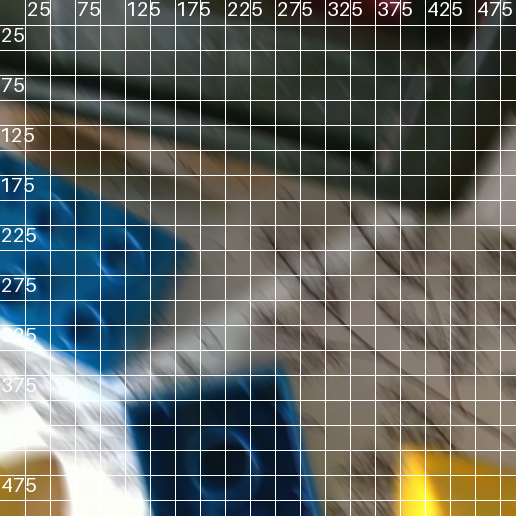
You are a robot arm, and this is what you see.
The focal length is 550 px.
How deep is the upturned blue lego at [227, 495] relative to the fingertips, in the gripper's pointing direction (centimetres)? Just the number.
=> 0.5
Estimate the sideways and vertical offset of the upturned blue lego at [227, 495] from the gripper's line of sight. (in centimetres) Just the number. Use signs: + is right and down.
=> 0.0, 1.0
